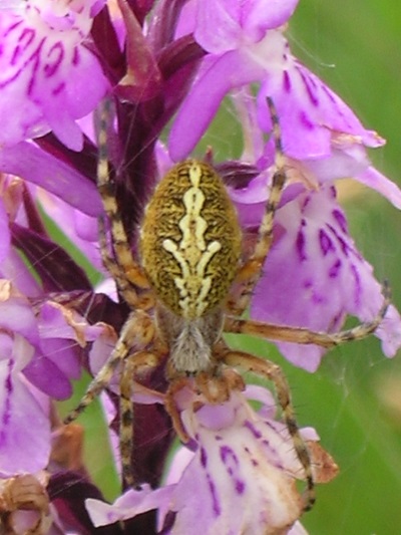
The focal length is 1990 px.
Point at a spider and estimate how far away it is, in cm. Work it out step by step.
Location: (194, 294)
Edges: (107, 104), (306, 508)
Size in the image = √((306 - 107)² + (508 - 104)²) = 450 px
Real size ≈ 2.4 cm
Depth = focal length · real size / size in the image = 1990 · 2.4 / 450 = 10.6 cm
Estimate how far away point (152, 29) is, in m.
0.106
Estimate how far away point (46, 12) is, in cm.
10.2
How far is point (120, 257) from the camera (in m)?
0.107
